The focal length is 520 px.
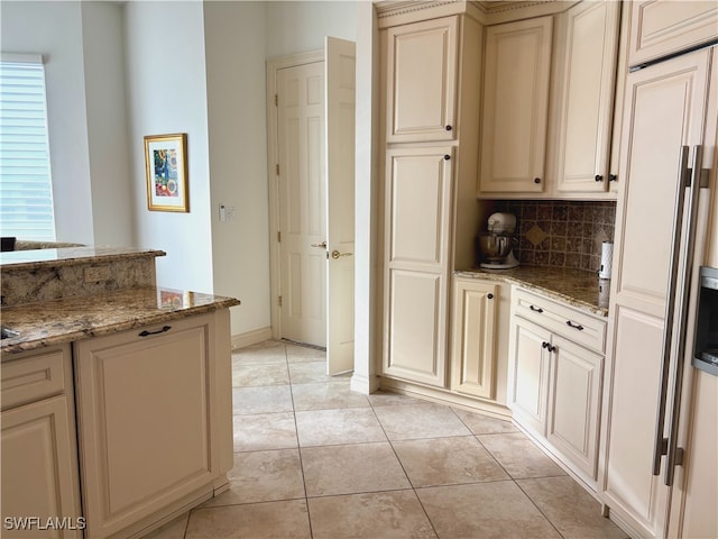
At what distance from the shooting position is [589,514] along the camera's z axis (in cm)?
223

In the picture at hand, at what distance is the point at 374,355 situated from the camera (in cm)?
356

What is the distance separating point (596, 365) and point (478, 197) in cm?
138

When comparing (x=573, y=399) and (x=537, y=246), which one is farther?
(x=537, y=246)

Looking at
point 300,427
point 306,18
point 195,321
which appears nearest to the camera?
point 195,321

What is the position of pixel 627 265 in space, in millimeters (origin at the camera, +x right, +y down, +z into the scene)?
(1026, -15, 1976)

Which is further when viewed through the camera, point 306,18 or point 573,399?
point 306,18

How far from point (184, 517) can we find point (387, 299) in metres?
1.77

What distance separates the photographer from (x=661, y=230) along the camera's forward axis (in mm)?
1813

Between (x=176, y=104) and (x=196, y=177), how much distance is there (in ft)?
2.17

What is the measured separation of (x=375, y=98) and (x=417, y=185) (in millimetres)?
635

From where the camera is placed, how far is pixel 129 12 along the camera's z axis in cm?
465

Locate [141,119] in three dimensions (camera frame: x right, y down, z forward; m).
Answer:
(-1.98, -1.36, 4.71)

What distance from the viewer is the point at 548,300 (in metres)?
2.64

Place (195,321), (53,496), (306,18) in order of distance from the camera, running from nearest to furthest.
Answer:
(53,496) < (195,321) < (306,18)

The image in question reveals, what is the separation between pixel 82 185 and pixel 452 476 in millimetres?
4208

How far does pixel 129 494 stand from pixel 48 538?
30cm

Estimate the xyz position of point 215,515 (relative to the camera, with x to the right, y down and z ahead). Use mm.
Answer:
(-614, 1057, 2221)

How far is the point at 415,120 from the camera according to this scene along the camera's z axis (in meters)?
3.20

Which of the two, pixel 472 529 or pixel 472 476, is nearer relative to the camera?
pixel 472 529

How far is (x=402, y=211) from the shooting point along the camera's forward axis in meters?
3.31

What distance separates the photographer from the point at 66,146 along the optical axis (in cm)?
480

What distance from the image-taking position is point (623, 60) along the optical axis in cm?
250
